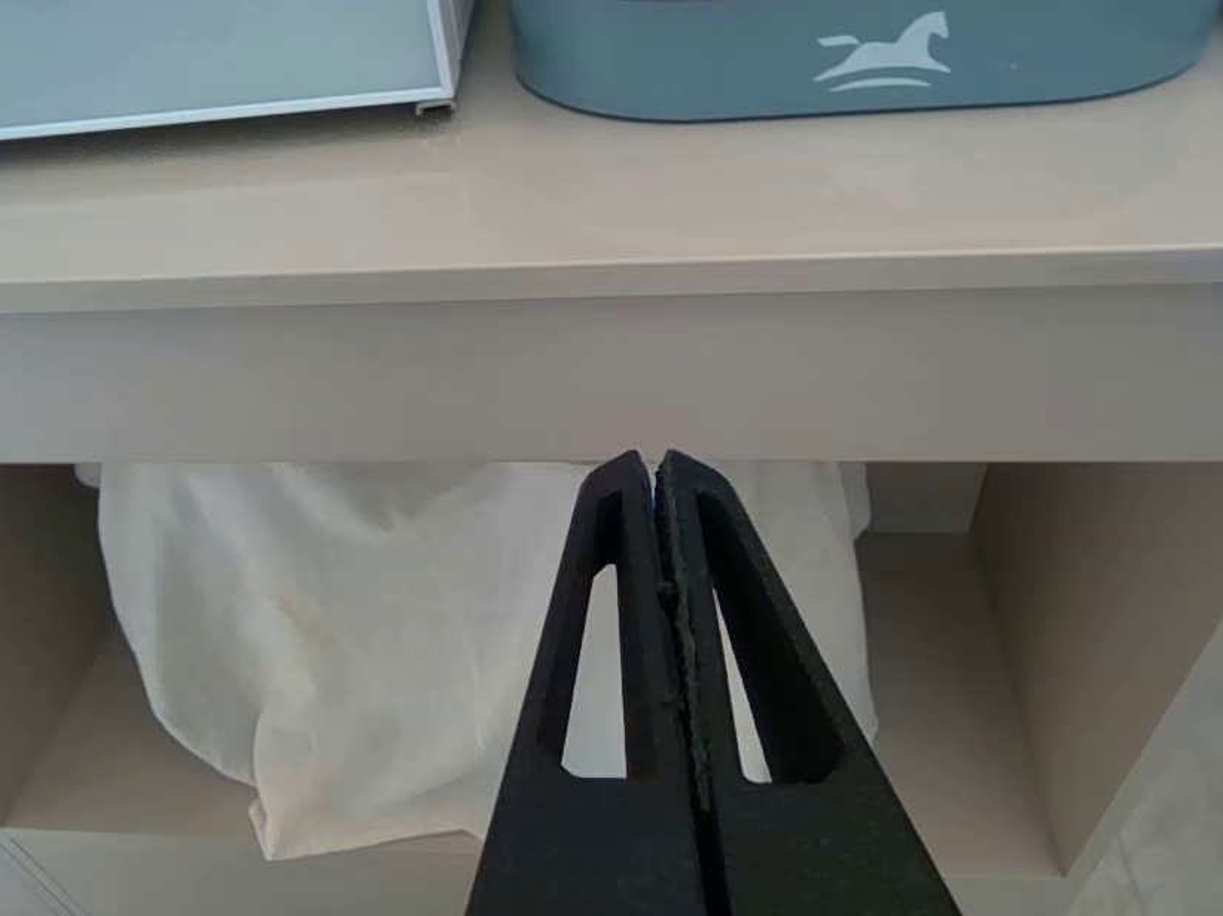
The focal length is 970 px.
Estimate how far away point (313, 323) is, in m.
0.384
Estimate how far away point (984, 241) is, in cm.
34.0
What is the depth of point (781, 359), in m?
0.377
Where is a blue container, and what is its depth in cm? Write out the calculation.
Position in the image: (679, 61)
Endpoints: (517, 60), (1198, 60)
Size in pixels = 1198 − 517 = 681 px
True size ≈ 30.4 cm
Depth = focal length × true size / size in pixels = 970 × 30.4 / 681 = 43.3 cm
